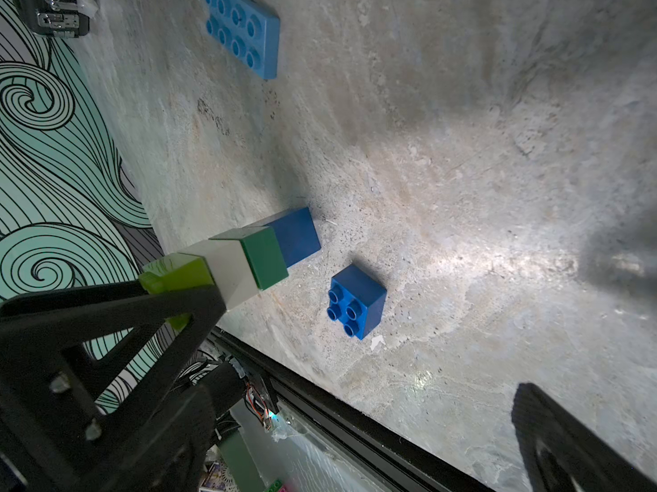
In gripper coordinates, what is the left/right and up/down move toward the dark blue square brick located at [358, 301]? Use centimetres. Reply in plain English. Move the gripper 0.1 cm left and 3.0 cm down.
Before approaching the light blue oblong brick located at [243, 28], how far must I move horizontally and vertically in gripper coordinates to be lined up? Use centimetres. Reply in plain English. Go 7.0 cm left and 10.8 cm up.
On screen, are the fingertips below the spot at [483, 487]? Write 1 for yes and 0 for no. 0.
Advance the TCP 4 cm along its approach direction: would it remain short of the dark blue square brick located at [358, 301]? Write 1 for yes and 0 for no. 1
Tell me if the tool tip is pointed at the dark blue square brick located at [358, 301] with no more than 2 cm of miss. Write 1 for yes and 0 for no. 0
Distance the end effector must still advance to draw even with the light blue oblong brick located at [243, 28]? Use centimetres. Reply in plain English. I'd say 15.0 cm.
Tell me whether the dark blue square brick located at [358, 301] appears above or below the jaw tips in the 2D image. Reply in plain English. The dark blue square brick located at [358, 301] appears above the jaw tips in the 2D image.
